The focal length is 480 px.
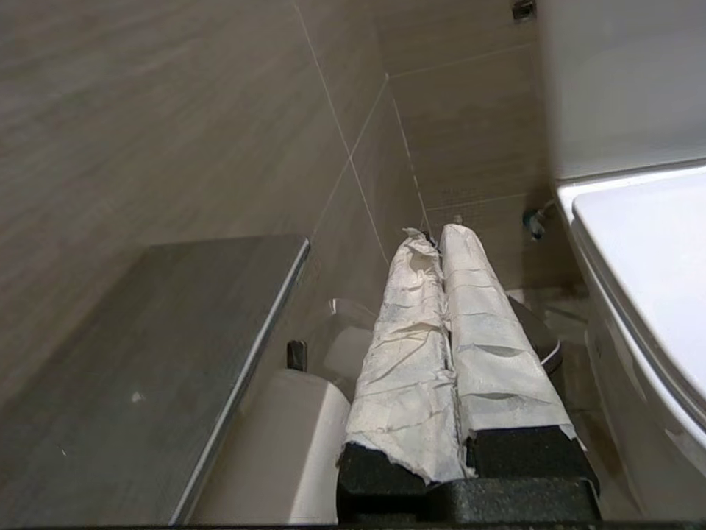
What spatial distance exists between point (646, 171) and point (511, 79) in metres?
0.347

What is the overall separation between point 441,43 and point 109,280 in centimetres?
83.1

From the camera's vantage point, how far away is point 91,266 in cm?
25.6

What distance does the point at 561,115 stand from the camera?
0.660 metres

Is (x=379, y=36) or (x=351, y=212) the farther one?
(x=379, y=36)

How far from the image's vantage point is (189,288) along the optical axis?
0.819 ft

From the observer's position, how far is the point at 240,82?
1.390 feet

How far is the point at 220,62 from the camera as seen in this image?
395 millimetres

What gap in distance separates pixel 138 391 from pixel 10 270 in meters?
0.081

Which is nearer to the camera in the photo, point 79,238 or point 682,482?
point 79,238

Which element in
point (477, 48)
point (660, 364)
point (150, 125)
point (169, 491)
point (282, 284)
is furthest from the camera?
point (477, 48)

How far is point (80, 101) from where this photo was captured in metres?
0.263

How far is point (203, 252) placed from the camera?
0.276m

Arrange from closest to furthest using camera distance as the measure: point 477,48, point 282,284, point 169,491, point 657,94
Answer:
point 169,491
point 282,284
point 657,94
point 477,48

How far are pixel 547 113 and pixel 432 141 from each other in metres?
0.372

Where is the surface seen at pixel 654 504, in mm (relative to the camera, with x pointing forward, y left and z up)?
(636, -429, -341)

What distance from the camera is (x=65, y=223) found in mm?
245

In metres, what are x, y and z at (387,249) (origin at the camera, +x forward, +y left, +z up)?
(0.795, -0.058, 0.025)

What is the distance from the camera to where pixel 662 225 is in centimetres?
53.4

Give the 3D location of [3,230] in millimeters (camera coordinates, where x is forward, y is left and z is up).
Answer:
(217, 150, 15)

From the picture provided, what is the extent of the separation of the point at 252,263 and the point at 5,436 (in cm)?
12.3

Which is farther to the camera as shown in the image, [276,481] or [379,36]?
[379,36]

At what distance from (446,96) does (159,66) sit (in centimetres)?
74.3
